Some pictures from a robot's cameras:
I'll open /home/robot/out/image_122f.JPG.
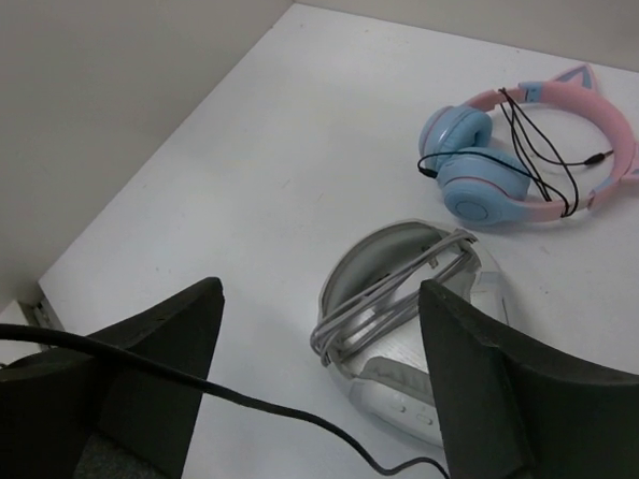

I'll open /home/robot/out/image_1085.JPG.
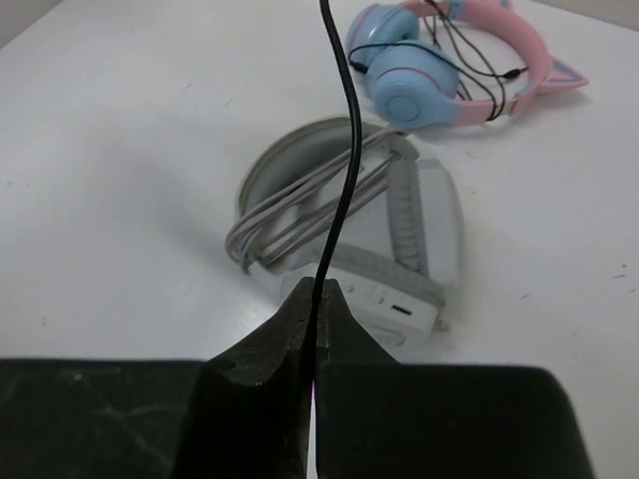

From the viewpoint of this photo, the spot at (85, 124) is 20 in away.
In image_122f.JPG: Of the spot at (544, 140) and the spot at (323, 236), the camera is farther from the spot at (323, 236).
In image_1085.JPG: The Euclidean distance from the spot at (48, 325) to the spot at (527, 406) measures 18 in.
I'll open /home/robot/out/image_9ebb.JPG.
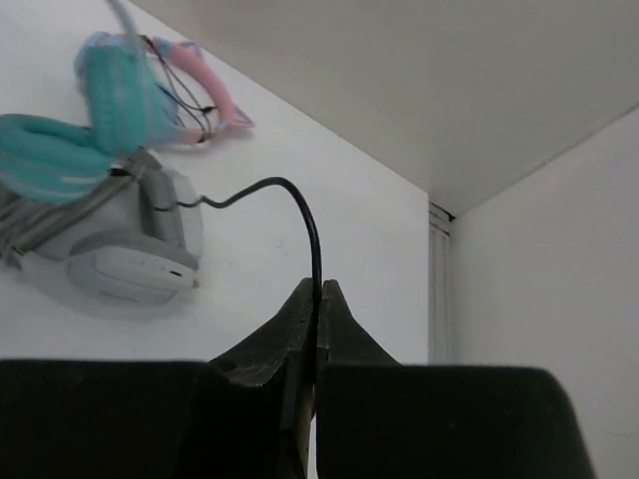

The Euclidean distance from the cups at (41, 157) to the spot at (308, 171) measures 17 in.
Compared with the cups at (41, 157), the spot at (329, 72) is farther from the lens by 14 in.
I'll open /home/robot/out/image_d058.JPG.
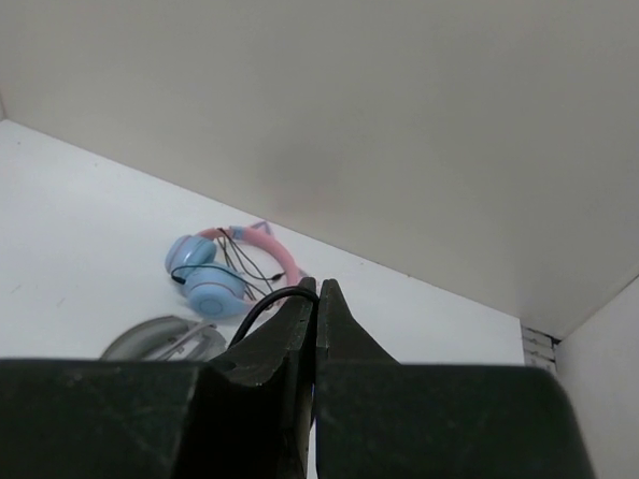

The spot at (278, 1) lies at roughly 22 in from the camera.
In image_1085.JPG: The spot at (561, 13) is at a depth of 19 in.
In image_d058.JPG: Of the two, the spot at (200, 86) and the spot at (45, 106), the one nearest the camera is the spot at (200, 86).
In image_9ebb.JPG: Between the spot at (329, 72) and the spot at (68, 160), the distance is 19 in.
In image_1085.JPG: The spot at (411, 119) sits 16 in from the camera.
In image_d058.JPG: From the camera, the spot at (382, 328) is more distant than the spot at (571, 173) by 5 in.
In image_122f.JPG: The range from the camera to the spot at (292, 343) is 19 in.
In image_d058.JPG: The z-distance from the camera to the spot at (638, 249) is 25 in.
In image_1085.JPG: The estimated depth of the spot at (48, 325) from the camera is 16 in.
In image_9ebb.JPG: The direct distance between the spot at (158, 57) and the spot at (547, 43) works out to 22 in.
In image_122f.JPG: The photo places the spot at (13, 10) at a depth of 22 in.
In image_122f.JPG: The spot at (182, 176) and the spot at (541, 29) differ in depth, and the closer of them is the spot at (541, 29).
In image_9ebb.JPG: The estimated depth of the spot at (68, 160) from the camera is 13 in.
